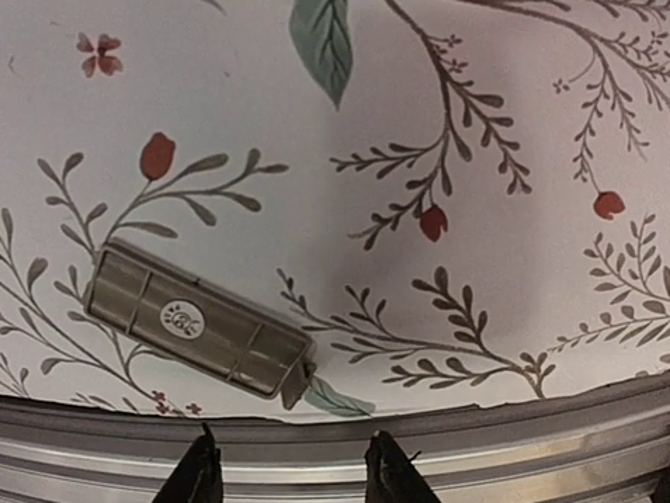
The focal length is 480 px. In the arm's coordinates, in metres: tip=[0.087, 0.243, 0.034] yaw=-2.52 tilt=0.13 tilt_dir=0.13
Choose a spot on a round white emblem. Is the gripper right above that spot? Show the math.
Round white emblem: pixel (181, 316)
Going straight down, the gripper lands at: (301, 378)
Offset right in the picture ≈ -0.030 m
Offset up in the picture ≈ 0.017 m
Picture right, in the arm's axes = (cos(yaw), sin(yaw)) = (cos(-2.52), sin(-2.52)) = (-0.813, -0.582)
Picture up, in the arm's axes = (-sin(yaw), cos(yaw)) = (0.582, -0.813)
Move = offset right × picture right + offset up × picture up = -0.030 × (-0.813, -0.582) + 0.017 × (0.582, -0.813) = (0.034, 0.004) m
Goal = tip + move = (0.087, 0.243) + (0.034, 0.004) = (0.121, 0.247) m
Length of the move = √(0.034² + 0.004²) = 0.034 m
Lined up (within 0.02 m)? 0.034 ≥ 0.02, so no
